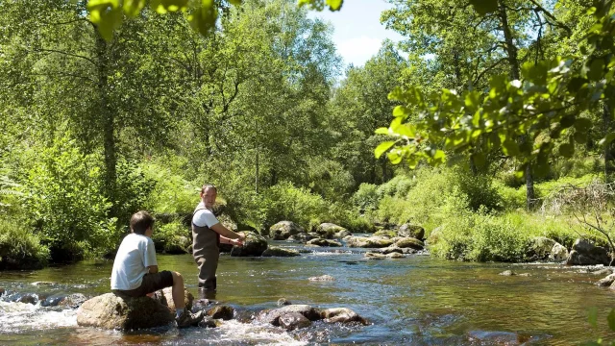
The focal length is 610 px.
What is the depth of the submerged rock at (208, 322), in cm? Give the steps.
Edges: (198, 324), (218, 324)
Actual size ≈ 26.6 cm
Size in the image = 218 - 198 = 20 px
Distance from the camera = focal length × actual size / size in the image = 610 × 26.6 / 20 = 811.3 cm
